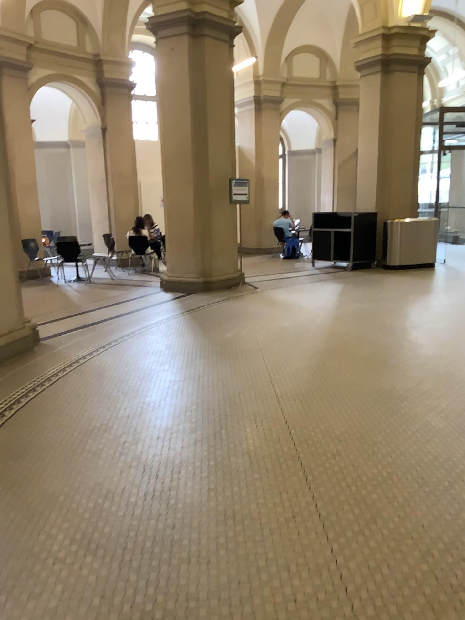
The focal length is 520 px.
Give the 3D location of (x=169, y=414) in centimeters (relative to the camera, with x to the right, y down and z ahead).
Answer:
(-44, 73, 359)

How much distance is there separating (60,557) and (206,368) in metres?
2.51

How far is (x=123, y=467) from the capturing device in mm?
2865

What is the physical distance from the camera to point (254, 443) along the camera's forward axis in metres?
3.12

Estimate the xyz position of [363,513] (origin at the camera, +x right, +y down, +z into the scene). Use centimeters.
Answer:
(60, 95, 240)

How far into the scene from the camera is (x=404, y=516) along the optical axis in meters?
2.38

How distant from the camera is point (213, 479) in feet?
8.91

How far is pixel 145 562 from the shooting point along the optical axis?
211cm

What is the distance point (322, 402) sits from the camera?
3.73 m

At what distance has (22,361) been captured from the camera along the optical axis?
486 cm

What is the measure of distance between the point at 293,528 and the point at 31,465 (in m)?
1.54

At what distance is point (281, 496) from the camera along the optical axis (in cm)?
255

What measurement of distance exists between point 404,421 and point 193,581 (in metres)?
1.90

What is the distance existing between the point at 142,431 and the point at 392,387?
1938 mm

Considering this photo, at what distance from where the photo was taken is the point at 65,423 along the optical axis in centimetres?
346

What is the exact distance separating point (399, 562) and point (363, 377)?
2224 mm

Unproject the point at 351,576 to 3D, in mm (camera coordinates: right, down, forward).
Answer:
(456, 1039, 2004)
